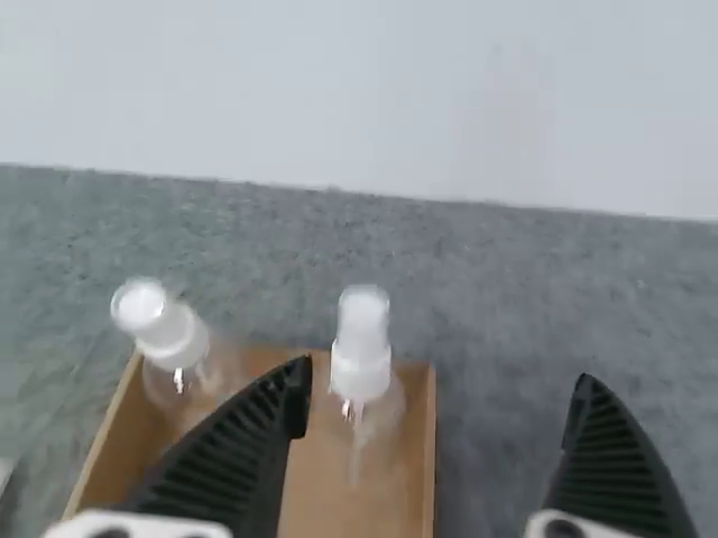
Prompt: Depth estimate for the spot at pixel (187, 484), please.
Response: Approx. 8.5cm

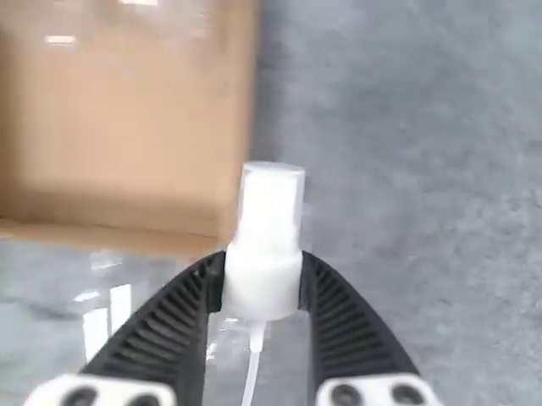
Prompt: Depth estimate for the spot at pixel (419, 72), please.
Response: Approx. 24.3cm

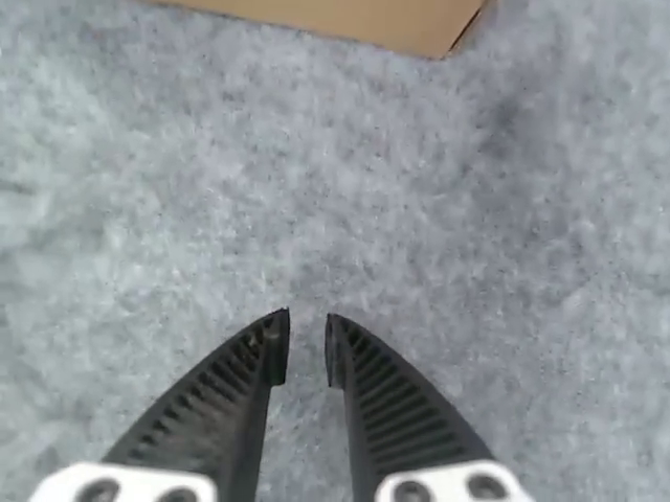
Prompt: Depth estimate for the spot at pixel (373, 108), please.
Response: Approx. 16.5cm

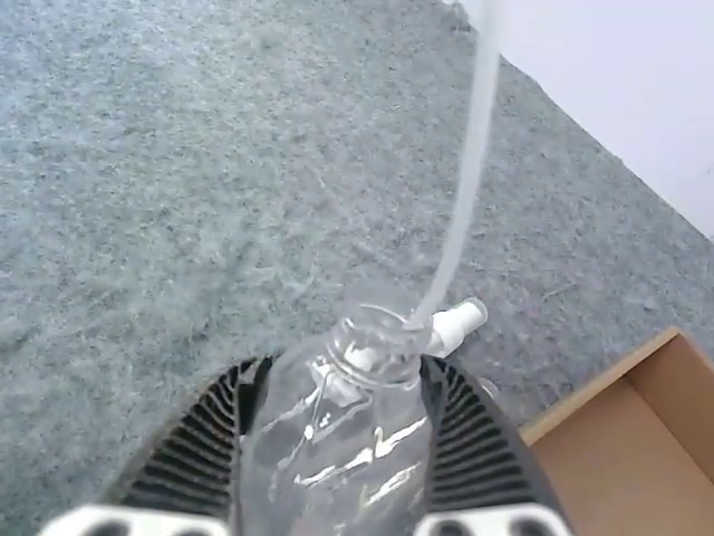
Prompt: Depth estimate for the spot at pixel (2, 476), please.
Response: Approx. 20.7cm

